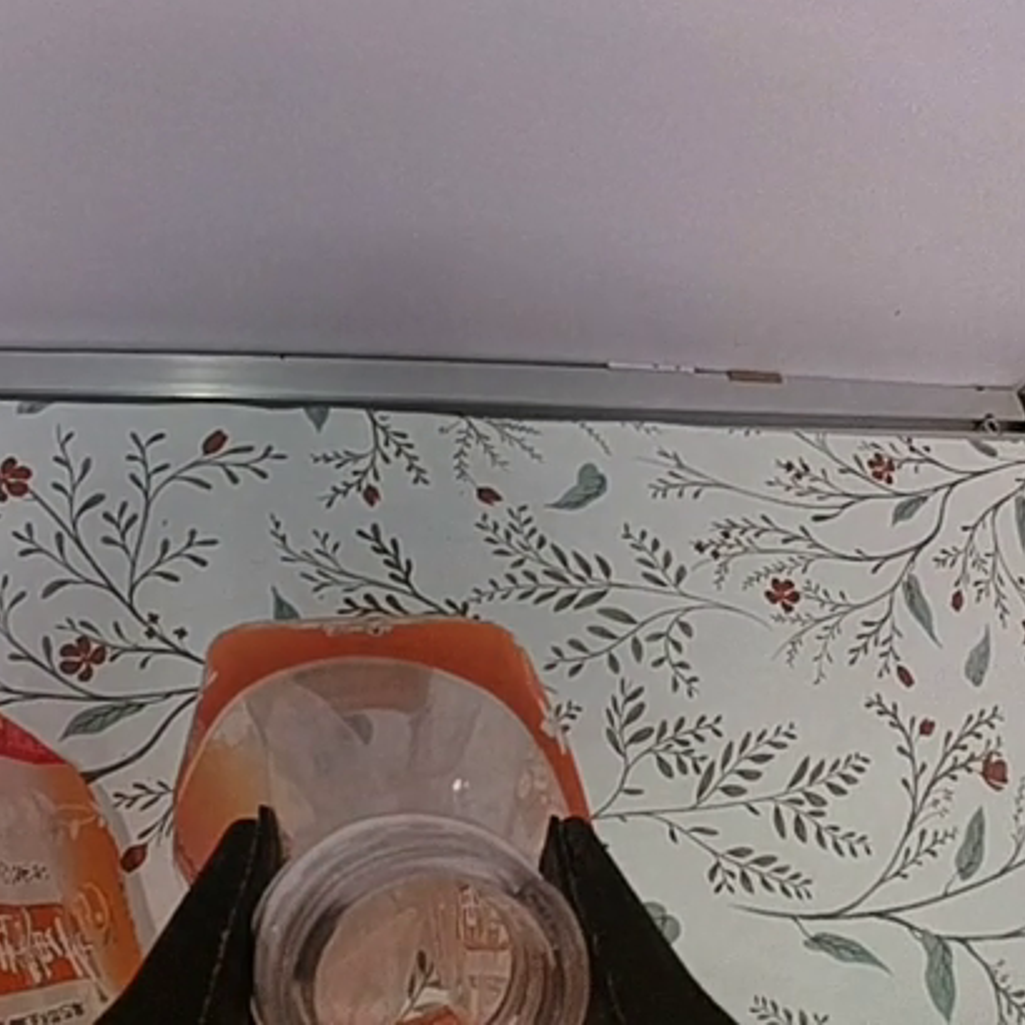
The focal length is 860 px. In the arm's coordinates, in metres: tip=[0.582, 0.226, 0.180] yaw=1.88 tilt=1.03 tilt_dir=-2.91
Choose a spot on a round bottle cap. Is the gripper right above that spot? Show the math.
Round bottle cap: at (419, 941)
Spot straight below the gripper: (408, 855)
Gap right in the image: about 0.000 m
Gap up in the image: about -0.010 m
Image right, in the arm's axes = (cos(yaw), sin(yaw)) = (cos(1.88), sin(1.88)) = (-0.304, 0.953)
Image up, in the arm's axes = (-sin(yaw), cos(yaw)) = (-0.953, -0.304)
Move = gap right * image right + gap up * image up = 0.000 * (-0.304, 0.953) + (-0.010) * (-0.953, -0.304) = (0.010, 0.003) m
Target = tip + move = (0.582, 0.226) + (0.010, 0.003) = (0.592, 0.229) m
Length of the move = sqrt(0.010^2 + 0.003^2) = 0.010 m
Lined up (within 0.02 m)? 0.010 < 0.02, so yes
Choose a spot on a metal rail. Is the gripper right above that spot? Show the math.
Metal rail: at (344, 379)
Spot straight below the gripper: (408, 855)
Gap right in the image: about -0.001 m
Gap up in the image: about 0.192 m
Image right, in the arm's axes = (cos(yaw), sin(yaw)) = (cos(1.88), sin(1.88)) = (-0.304, 0.953)
Image up, in the arm's axes = (-sin(yaw), cos(yaw)) = (-0.953, -0.304)
Move = gap right * image right + gap up * image up = -0.001 * (-0.304, 0.953) + 0.192 * (-0.953, -0.304) = (-0.183, -0.059) m
Target = tip + move = (0.582, 0.226) + (-0.183, -0.059) = (0.399, 0.167) m
Length of the move = sqrt((-0.183)^2 + (-0.059)^2) = 0.192 m
Lined up (within 0.02 m)? 0.192 >= 0.02, so no
